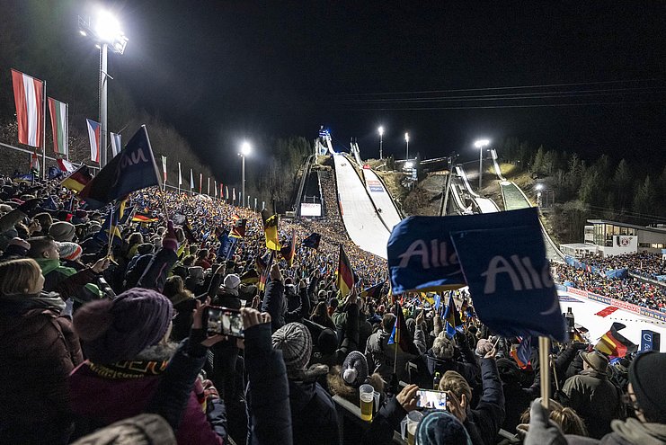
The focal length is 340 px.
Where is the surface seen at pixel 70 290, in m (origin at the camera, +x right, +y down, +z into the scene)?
(-2.39, 0.62, 3.14)

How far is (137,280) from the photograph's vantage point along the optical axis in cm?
417

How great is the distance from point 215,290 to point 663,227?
200ft

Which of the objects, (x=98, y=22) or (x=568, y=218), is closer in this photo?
(x=98, y=22)

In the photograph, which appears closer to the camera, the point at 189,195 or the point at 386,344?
the point at 386,344

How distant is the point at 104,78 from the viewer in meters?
11.9

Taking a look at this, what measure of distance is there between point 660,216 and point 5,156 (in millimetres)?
85140

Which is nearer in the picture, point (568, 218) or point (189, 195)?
point (189, 195)

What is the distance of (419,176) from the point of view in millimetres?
67500

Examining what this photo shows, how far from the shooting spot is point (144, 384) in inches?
63.8

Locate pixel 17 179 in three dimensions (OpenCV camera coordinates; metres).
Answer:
(-15.94, -2.18, 17.41)

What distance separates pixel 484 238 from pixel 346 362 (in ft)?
5.33

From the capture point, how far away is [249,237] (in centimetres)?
1983

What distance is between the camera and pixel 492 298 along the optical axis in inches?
83.6

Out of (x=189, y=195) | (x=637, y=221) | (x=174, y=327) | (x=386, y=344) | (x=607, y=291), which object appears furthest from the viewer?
(x=637, y=221)

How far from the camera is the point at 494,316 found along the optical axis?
2.10 metres

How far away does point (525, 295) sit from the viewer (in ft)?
6.68

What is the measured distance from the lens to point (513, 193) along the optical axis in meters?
56.7

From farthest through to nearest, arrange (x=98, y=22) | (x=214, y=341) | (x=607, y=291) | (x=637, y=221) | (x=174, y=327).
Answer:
(x=637, y=221) > (x=607, y=291) > (x=98, y=22) > (x=174, y=327) > (x=214, y=341)

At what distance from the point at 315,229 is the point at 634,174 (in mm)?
63456

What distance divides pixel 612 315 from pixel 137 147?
90.0 feet

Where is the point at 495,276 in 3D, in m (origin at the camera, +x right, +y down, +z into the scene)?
(1.02, 0.34, 2.16)

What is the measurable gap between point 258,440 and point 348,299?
12.5ft
